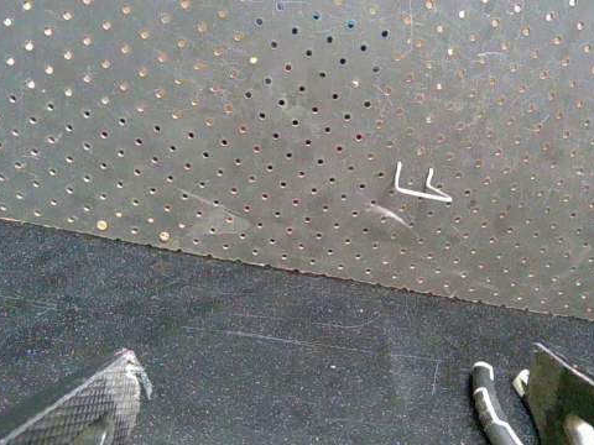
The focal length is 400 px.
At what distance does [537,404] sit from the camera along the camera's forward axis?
84 millimetres

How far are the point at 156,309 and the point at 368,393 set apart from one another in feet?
0.533

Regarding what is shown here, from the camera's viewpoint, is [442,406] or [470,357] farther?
[470,357]

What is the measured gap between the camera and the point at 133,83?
1.000 ft

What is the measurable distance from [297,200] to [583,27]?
257 millimetres

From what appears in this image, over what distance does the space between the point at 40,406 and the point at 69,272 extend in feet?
0.890

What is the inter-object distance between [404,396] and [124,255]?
247mm

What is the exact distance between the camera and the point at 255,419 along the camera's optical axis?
0.241m

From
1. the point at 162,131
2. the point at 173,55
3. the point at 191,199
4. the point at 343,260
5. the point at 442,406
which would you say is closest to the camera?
the point at 442,406

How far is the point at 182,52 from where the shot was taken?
296 millimetres

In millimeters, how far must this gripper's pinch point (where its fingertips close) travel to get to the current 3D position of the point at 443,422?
211

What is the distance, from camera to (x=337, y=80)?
303 millimetres

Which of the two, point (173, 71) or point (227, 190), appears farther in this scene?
point (227, 190)

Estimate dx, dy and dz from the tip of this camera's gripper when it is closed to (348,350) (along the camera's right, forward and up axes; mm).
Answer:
(32, 203, -60)

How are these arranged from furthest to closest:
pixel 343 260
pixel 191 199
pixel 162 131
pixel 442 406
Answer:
pixel 343 260
pixel 191 199
pixel 162 131
pixel 442 406

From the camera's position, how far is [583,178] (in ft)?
1.091

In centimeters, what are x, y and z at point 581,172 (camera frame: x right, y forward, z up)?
(24.7, 33.0, 4.4)

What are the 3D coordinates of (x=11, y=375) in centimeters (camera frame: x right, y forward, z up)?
(-16.3, 23.8, -8.7)

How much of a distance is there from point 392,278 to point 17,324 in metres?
0.289

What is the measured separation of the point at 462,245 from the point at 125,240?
0.981 feet

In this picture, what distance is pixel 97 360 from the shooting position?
25.6cm

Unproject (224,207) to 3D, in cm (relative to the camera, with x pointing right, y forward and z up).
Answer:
(-6.0, 34.4, 1.3)

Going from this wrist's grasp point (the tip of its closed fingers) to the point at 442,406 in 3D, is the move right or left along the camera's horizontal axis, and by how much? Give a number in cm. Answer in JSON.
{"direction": "right", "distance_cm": 9.4}

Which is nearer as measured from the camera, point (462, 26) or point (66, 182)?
point (462, 26)

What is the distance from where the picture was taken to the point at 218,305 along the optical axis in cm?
31.4

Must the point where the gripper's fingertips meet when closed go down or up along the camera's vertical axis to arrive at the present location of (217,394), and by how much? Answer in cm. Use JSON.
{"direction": "down", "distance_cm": 7.1}

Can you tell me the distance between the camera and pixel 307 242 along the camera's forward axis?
35.7 centimetres
